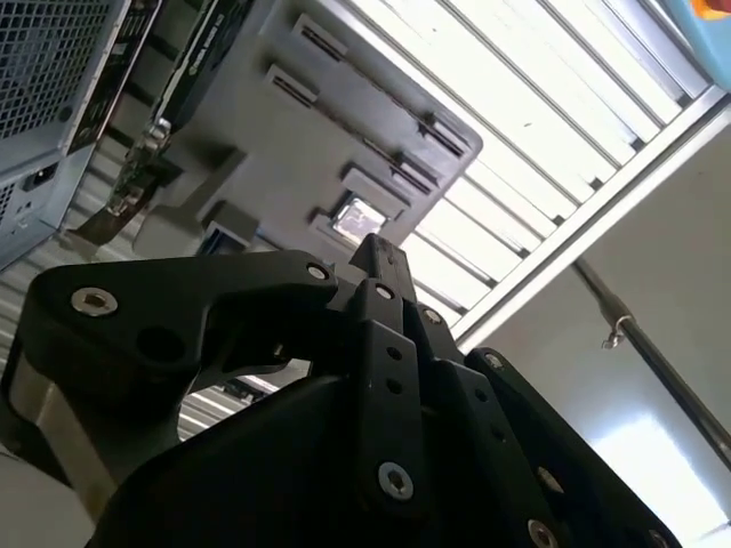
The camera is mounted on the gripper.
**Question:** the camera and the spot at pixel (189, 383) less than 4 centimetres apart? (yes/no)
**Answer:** No.

